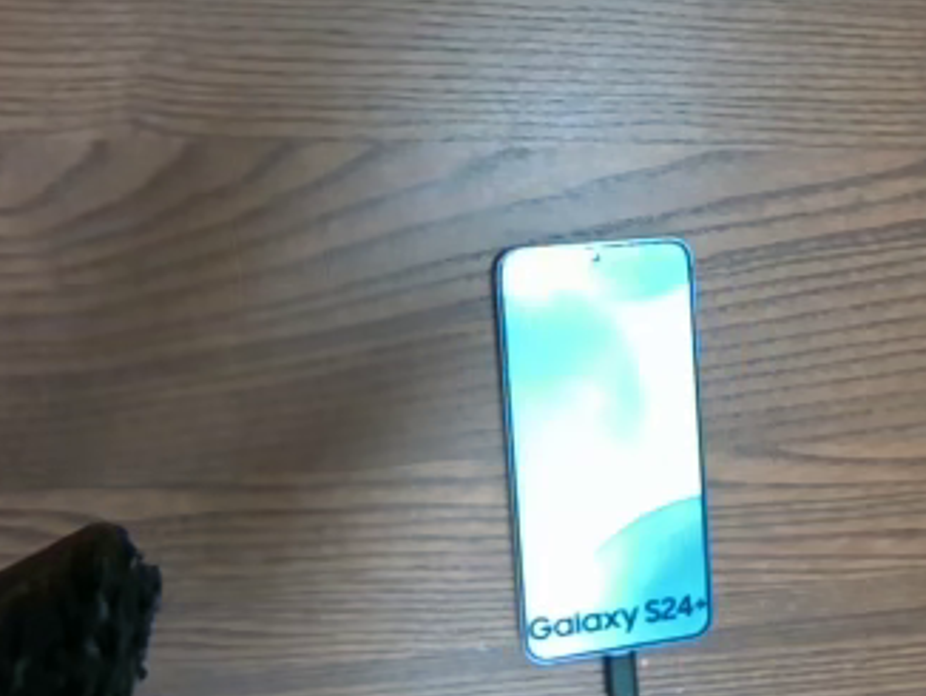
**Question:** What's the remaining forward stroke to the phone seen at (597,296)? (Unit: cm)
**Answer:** Estimated 23.4 centimetres.

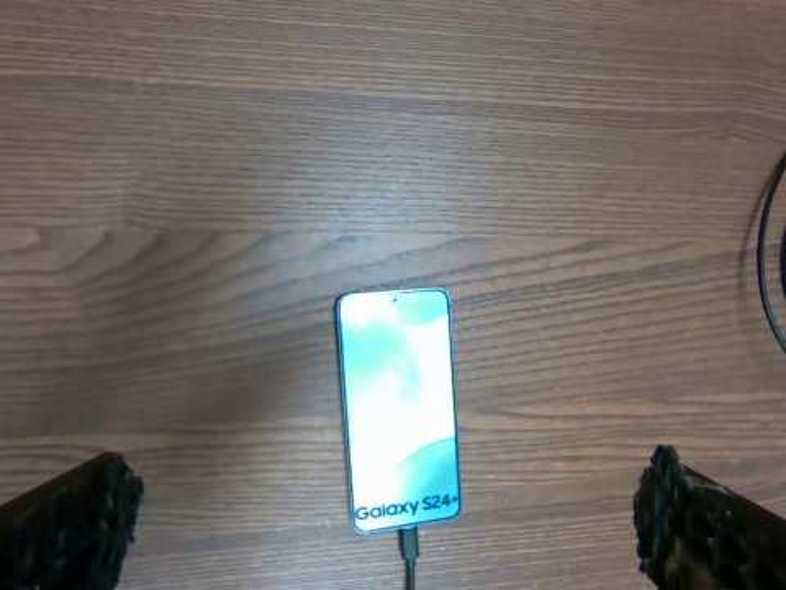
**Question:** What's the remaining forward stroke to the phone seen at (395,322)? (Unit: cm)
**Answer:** Estimated 23.4 centimetres.

